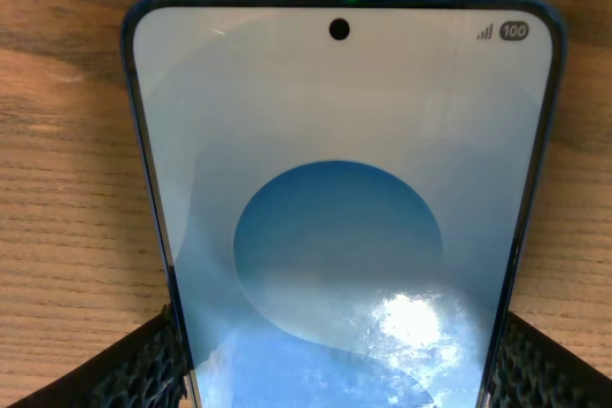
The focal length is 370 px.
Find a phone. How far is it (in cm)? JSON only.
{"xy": [343, 114], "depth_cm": 6.5}
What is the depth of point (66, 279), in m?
0.089
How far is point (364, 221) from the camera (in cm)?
7.3
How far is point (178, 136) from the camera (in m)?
0.067
